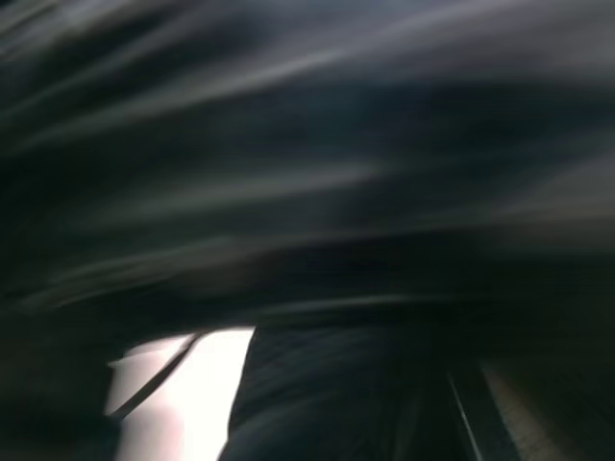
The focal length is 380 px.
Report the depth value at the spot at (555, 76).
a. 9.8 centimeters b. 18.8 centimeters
a.
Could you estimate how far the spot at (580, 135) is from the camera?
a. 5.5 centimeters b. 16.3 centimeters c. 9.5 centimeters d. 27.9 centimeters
c.
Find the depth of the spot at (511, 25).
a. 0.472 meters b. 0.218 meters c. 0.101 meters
c.
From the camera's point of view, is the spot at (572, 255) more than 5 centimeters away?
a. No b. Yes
b.
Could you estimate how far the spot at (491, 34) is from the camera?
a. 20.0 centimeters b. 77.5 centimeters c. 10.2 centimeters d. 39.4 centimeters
c.
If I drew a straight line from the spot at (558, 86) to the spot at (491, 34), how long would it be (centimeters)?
2.2 centimeters
